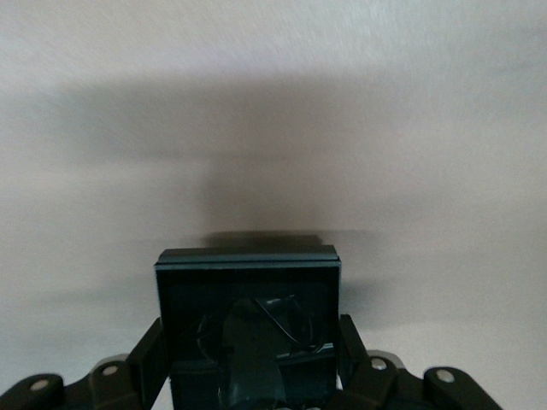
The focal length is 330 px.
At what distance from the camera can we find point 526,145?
0.127 metres

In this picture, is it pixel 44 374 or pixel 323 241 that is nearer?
pixel 44 374

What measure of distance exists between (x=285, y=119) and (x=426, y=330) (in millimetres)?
125

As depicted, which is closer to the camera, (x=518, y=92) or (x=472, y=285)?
(x=518, y=92)

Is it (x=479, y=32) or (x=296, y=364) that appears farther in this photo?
(x=296, y=364)

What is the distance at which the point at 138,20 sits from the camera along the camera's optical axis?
0.117 metres

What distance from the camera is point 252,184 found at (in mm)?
139

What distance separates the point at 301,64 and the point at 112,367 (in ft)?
0.406

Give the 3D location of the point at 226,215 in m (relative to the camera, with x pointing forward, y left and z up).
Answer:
(0.145, 0.021, -0.004)

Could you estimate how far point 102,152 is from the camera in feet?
0.447

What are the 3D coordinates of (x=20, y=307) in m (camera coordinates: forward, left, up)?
(0.170, 0.132, -0.052)

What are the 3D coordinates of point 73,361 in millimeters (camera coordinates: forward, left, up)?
(184, 113, -87)

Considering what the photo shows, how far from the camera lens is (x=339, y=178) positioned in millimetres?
136

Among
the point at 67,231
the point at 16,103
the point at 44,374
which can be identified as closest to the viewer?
the point at 44,374

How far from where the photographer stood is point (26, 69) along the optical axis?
0.409 ft

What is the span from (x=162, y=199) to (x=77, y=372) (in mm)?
125

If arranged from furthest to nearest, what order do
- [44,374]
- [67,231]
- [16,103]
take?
[67,231]
[16,103]
[44,374]

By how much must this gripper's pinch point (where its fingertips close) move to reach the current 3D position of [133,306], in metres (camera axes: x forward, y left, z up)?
(0.003, 0.061, 0.009)

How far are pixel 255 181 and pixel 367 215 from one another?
50 millimetres

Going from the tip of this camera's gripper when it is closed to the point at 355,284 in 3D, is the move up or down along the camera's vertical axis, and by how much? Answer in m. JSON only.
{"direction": "up", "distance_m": 0.023}

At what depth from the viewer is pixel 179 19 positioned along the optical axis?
0.116 metres

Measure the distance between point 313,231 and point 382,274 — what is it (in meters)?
0.039

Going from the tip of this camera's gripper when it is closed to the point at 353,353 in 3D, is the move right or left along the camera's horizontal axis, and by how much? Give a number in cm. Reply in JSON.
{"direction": "right", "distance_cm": 3.9}

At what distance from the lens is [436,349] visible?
0.168m

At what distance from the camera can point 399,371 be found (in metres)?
0.107

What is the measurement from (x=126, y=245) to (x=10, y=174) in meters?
0.057

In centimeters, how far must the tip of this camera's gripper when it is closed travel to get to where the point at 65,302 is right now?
9.7
